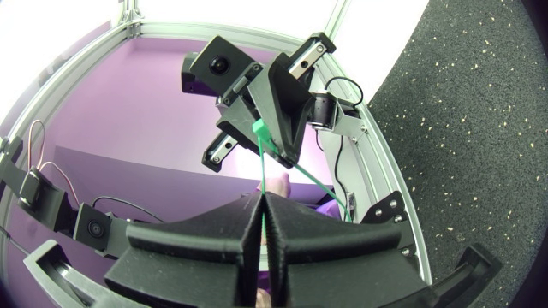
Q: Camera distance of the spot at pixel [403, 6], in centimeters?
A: 27.7 centimeters
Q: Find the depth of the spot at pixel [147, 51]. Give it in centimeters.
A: 214.6 centimeters
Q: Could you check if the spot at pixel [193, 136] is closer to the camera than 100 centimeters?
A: no
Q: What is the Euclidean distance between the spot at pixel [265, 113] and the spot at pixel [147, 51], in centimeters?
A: 292.7 centimeters
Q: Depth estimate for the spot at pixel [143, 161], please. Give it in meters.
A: 1.229 meters
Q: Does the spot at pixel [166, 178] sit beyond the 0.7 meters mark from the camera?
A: yes
